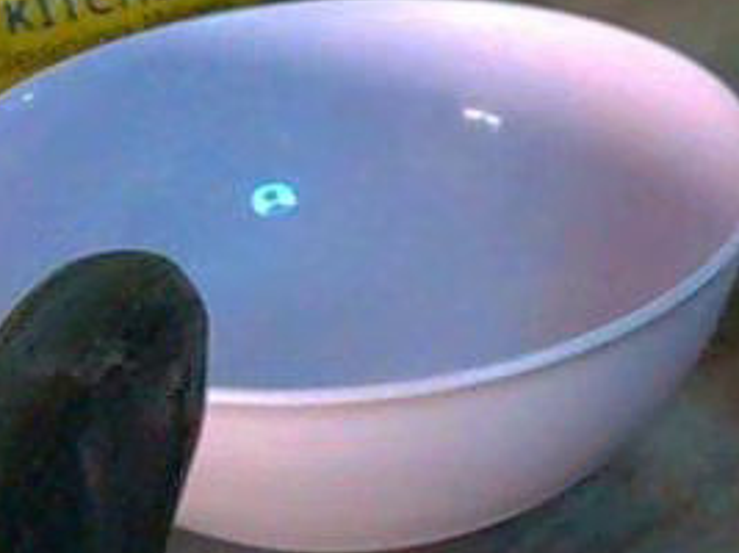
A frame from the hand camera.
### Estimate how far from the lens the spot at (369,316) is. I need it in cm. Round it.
22 centimetres

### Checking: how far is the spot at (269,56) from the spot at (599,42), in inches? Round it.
3 inches

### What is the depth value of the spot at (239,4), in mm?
352 millimetres

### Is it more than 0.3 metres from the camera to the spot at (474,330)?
nope

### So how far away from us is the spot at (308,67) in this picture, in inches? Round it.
10 inches

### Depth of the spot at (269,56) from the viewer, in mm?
245 millimetres

